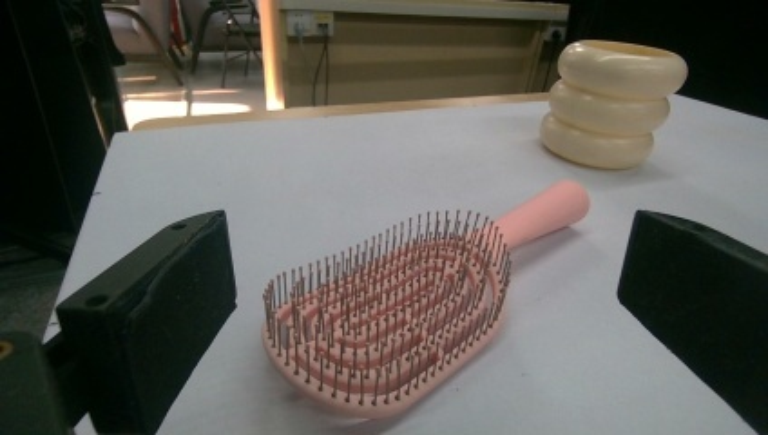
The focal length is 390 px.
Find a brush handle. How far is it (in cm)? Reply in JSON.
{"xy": [555, 209], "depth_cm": 24.9}
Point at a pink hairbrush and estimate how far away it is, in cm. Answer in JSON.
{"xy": [363, 347], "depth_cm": 16.0}
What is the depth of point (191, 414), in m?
0.145
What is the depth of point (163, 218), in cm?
25.1
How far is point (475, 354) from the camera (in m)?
0.177
